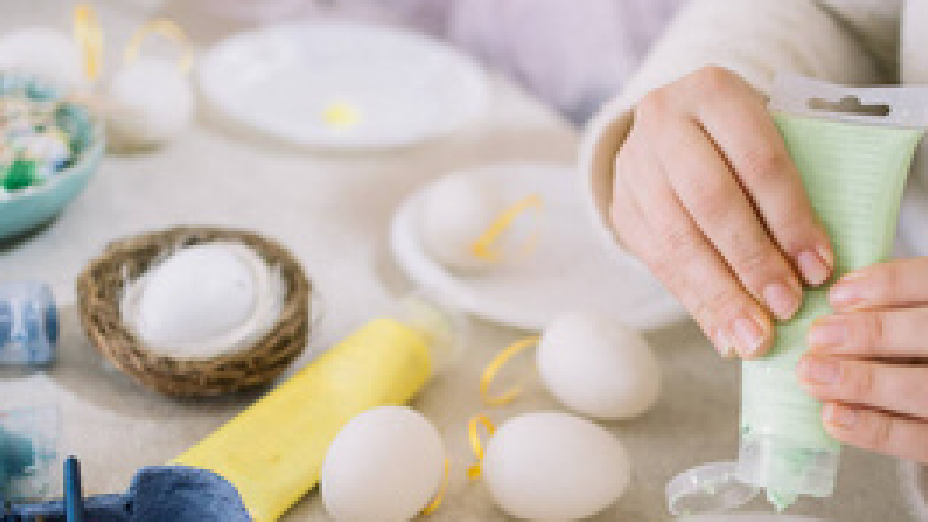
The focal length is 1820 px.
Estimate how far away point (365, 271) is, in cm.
83.6
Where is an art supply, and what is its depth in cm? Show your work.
Pixel: (859, 232)
Edge pixels: (772, 502), (866, 89)
Apparent span = √((866 − 772)² + (502 − 89)²) = 424 px
Physical span ≈ 14.4 cm
Distance from the camera = focal length × physical span ÷ apparent span = 1820 × 14.4 ÷ 424 = 61.8 cm
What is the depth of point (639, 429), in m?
0.754
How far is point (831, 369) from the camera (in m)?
0.612
